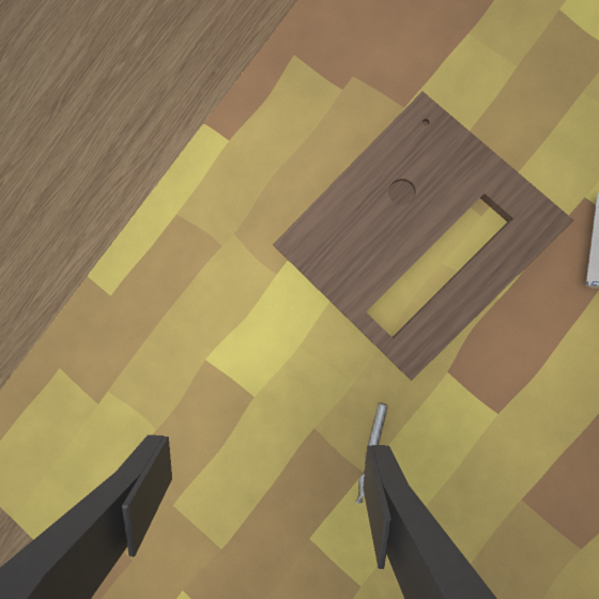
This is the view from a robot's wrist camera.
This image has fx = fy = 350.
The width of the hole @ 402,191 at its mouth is 17 mm.
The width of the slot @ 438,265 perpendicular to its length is 24 mm.
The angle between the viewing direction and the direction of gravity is 7 degrees.
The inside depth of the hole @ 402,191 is 4 mm.
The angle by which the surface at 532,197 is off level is 0 degrees.
